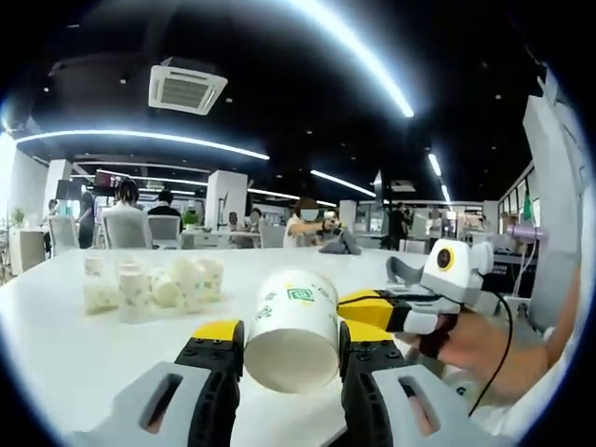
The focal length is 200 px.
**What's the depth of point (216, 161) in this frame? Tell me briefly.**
Approximately 445 centimeters.

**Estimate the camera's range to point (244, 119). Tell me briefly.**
274 centimeters.

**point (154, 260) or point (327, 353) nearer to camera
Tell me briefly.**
It's point (327, 353).

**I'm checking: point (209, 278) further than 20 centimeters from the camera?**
Yes

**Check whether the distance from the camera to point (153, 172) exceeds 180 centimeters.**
Yes

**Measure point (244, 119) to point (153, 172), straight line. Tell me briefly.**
About 371 centimeters.

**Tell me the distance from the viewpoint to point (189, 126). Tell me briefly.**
Close to 273 centimeters.

